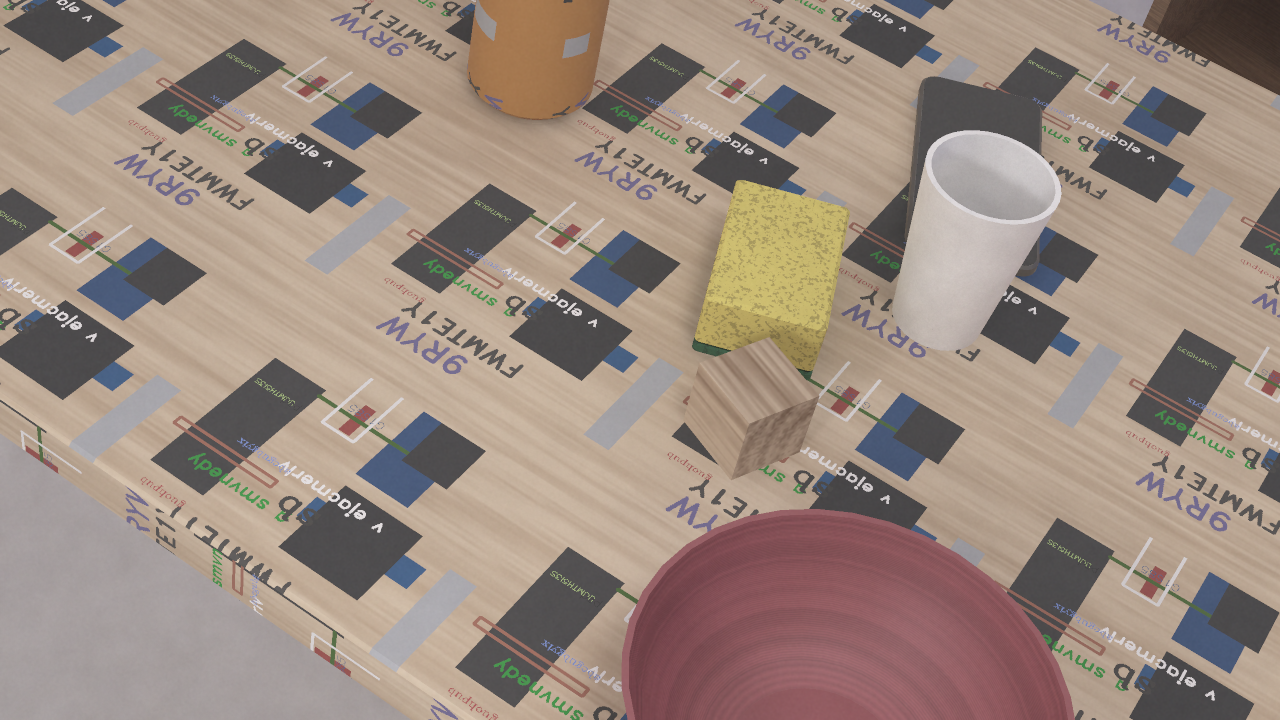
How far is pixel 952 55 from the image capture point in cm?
116.8

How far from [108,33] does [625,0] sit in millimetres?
305

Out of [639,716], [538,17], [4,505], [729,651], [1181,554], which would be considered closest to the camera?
[639,716]

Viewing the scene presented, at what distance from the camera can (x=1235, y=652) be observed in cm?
88.2

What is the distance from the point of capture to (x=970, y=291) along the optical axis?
3.111 ft

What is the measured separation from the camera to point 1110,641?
87.3 centimetres

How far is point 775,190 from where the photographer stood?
3.251 feet

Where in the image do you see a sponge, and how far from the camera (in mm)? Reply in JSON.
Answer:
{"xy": [773, 274], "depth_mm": 947}

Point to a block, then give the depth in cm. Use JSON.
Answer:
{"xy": [750, 407], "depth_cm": 87.8}

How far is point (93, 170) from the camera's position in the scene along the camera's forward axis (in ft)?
3.186

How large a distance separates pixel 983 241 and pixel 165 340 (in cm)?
39.6

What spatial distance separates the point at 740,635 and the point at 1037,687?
127 millimetres

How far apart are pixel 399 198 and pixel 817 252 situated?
221mm

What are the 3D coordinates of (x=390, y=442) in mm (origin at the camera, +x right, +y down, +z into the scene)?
(-116, 38, 882)

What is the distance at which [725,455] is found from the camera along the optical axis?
898 mm

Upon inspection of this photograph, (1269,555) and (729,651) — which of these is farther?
(1269,555)

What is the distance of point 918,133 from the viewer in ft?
3.596

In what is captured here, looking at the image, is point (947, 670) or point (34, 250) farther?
point (34, 250)

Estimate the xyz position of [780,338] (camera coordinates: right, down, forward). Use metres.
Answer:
(0.070, -0.011, 0.937)
